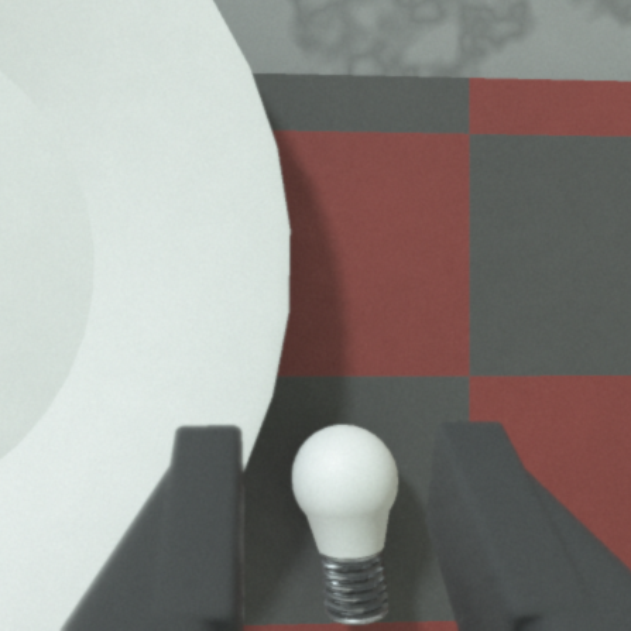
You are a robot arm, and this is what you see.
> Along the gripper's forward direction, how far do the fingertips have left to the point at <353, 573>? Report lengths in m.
0.03 m along the approach axis.
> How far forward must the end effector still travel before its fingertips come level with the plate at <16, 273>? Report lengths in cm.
Roughly 7 cm.
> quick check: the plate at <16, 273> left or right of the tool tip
My answer: left.
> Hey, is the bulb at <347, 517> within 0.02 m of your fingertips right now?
no
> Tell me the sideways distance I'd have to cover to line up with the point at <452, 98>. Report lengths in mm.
Roughly 35 mm right for the point at <452, 98>.
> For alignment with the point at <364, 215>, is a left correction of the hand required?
no
